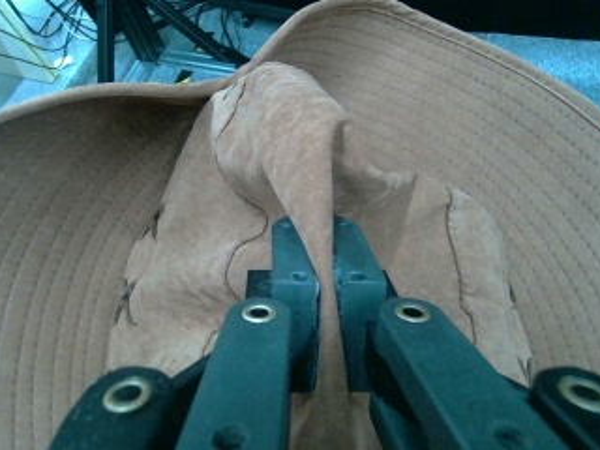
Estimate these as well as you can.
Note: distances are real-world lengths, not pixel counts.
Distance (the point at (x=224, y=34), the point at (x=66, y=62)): 0.59 m
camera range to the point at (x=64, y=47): 1.42 m
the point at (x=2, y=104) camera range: 1.37 m
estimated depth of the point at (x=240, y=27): 1.46 m
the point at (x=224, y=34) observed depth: 1.44 m
